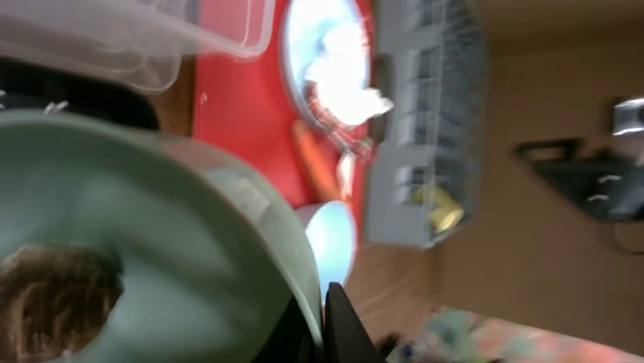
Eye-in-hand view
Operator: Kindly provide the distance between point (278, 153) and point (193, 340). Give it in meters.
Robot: About 0.260 meters.
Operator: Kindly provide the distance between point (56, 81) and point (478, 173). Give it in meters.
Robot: About 0.984 meters.
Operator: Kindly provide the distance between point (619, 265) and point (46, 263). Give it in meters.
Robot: About 1.111 meters.
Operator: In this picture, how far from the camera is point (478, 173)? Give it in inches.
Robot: Its depth is about 37.6 inches.
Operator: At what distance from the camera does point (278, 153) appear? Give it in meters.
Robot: 0.362 meters or so.
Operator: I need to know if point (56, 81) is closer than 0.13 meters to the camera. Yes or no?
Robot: no
